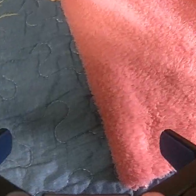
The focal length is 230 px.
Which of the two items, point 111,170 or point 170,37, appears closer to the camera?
point 111,170

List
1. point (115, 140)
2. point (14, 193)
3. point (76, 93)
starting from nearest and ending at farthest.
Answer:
point (14, 193), point (115, 140), point (76, 93)

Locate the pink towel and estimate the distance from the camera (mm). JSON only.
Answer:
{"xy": [157, 33], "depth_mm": 209}

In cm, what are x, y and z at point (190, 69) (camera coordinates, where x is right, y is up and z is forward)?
(8.5, 2.4, 19.8)

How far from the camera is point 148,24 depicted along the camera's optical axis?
0.697ft

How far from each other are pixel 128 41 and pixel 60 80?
7.1cm

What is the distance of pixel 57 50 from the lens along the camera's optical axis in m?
0.216

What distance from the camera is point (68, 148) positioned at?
0.188 metres

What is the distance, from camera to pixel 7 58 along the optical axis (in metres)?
0.211

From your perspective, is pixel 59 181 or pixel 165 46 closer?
pixel 59 181

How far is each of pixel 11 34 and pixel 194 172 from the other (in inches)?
8.36

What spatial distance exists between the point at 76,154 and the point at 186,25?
0.163m

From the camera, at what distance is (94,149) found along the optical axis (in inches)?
7.43

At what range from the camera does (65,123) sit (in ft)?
0.637

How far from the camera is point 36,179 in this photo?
0.179 meters

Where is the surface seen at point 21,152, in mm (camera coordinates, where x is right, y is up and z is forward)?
(-65, -48, 185)

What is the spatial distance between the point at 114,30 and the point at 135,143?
103mm

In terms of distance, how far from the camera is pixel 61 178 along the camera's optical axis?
0.180 meters
